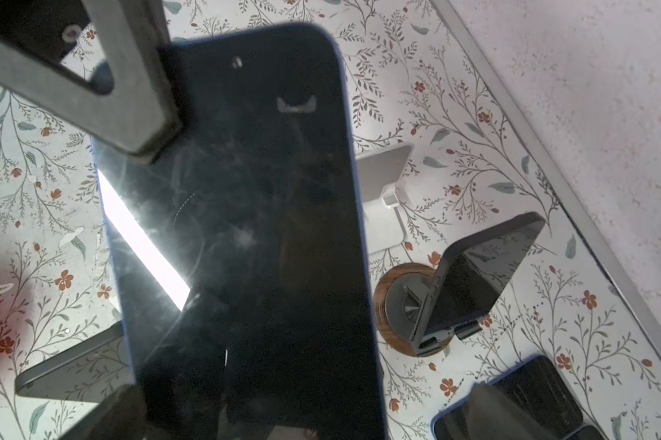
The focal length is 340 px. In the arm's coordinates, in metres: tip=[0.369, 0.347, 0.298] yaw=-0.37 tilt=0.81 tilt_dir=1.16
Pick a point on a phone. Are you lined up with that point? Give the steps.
Phone: pixel (480, 261)
Going straight down, the gripper lands at: (303, 403)
Error right in the image ≈ 0.121 m
Error up in the image ≈ 0.060 m
Image right, in the arm's axes = (cos(yaw), sin(yaw)) = (cos(-0.37), sin(-0.37)) = (0.932, -0.362)
Image up, in the arm's axes = (-sin(yaw), cos(yaw)) = (0.362, 0.932)
Move = error right × image right + error up × image up = 0.121 × (0.932, -0.362) + 0.060 × (0.362, 0.932) = (0.134, 0.012) m
Target = tip + move = (0.369, 0.347) + (0.134, 0.012) = (0.503, 0.359) m
Length of the move = √(0.134² + 0.012²) = 0.135 m
Lined up (within 0.02 m)? 0.135 ≥ 0.02, so no
